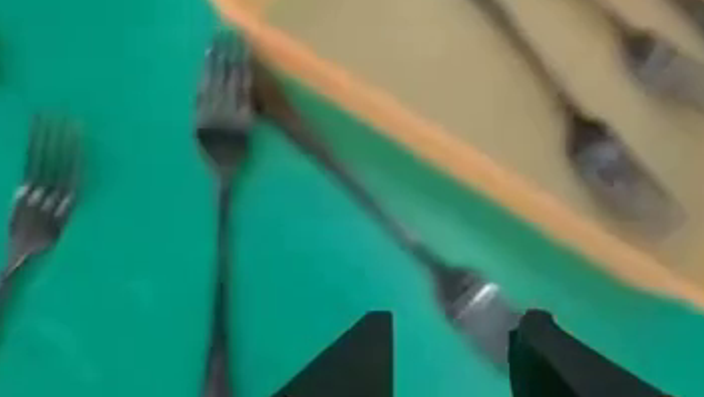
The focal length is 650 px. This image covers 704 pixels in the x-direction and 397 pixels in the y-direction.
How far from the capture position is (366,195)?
1.050 ft

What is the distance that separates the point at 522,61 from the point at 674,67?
0.076 meters

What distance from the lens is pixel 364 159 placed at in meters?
0.322

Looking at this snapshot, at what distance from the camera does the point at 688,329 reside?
0.311 meters

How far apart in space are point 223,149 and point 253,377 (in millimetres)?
110

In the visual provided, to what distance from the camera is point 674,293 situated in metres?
0.293

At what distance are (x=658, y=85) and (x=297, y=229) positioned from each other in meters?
0.195

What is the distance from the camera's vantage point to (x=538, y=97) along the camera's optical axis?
1.071ft

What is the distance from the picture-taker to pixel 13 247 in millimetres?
314

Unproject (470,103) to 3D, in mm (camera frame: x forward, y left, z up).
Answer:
(326, -60, 47)

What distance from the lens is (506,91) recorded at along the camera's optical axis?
1.072 ft

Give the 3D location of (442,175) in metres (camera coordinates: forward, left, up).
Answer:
(0.322, -0.045, 0.011)

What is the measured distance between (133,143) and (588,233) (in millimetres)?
221

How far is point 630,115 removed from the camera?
1.064 feet

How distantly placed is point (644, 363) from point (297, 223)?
18.4 cm

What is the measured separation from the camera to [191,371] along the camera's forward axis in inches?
12.07

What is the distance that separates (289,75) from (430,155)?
80 millimetres

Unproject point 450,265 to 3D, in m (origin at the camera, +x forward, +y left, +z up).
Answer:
(0.316, -0.049, -0.033)
